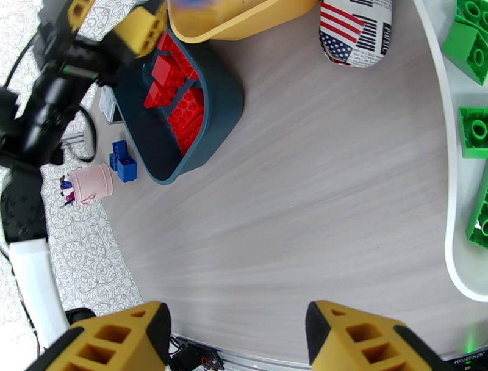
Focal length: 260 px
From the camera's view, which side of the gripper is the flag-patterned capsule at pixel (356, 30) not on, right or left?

left

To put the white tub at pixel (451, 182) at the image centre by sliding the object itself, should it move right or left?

left

